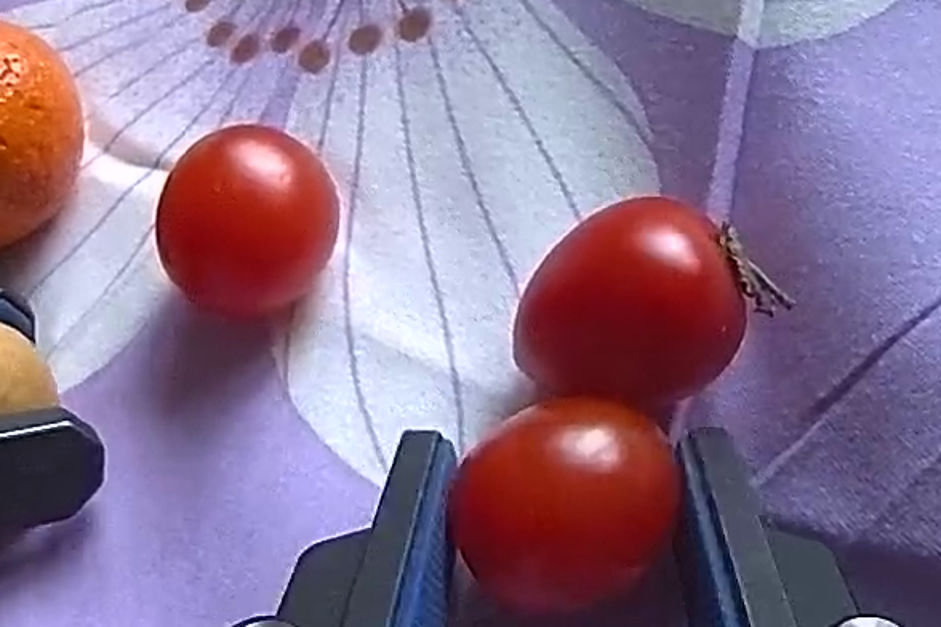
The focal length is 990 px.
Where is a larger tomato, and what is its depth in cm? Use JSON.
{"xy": [629, 301], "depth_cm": 12.0}
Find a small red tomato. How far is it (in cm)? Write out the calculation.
Location: (565, 504)
Edge pixels: (559, 398), (572, 611)
Apparent size = √((572 - 559)² + (611 - 398)²) = 213 px
Real size ≈ 2.5 cm
Distance from the camera = focal length · real size / apparent size = 990 · 2.5 / 213 = 11.6 cm
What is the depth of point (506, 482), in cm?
10.9
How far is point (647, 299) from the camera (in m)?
0.120
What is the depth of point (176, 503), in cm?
13.5
